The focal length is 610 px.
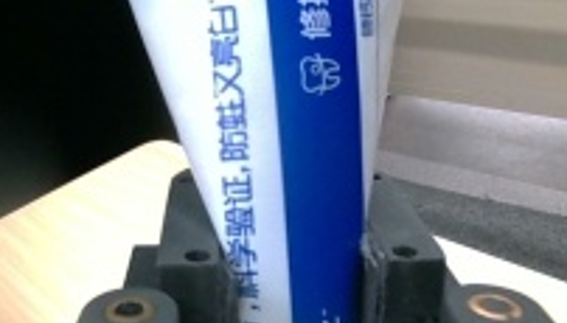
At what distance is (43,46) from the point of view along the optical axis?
4.067ft

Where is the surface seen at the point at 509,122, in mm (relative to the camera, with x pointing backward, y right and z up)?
(-2094, 735, 128)

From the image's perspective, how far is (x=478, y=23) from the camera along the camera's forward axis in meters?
1.523

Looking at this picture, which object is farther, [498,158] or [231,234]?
[498,158]

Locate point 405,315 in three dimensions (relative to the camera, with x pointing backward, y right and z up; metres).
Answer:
(-0.080, 0.015, -0.020)

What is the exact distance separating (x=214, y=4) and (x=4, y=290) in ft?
1.531

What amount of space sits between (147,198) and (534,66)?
3.887 feet

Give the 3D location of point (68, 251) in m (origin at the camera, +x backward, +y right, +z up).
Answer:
(-0.508, -0.185, -0.077)

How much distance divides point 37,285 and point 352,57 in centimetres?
45.5

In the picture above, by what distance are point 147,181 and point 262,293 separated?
1.750 feet

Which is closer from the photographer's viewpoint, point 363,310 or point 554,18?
point 363,310

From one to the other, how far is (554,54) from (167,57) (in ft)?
4.947

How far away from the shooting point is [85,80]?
4.355 feet

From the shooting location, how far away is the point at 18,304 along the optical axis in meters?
0.451

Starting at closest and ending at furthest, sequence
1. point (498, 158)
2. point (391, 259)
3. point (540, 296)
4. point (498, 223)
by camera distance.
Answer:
point (391, 259) < point (540, 296) < point (498, 223) < point (498, 158)

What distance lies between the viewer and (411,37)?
1.667 metres

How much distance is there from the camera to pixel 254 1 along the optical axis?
0.252 feet

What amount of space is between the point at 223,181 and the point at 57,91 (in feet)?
4.287

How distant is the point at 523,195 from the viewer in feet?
5.654

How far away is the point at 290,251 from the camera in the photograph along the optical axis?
0.272 ft

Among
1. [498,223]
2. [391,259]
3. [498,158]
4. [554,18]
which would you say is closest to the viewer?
[391,259]

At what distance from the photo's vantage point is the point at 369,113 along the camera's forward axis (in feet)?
0.273

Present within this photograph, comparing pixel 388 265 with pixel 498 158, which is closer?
pixel 388 265
